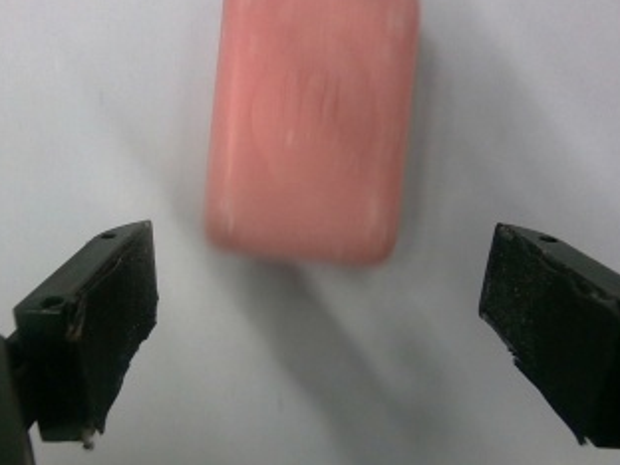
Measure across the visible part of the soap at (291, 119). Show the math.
Real size: about 5.0 cm
Edges: (214, 113), (406, 130)
Size in the image = sqrt((406 - 214)^2 + (130 - 113)^2) = 193 px
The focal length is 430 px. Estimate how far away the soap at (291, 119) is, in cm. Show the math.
Depth = focal length * real size / size in the image = 430 * 5.0 / 193 = 11.1 cm
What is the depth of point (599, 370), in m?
0.07
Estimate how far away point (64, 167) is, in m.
0.14
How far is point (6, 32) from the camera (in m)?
0.14
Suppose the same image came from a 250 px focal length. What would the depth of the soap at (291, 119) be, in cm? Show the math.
Depth = focal length * real size / size in the image = 250 * 5.0 / 193 = 6.5 cm
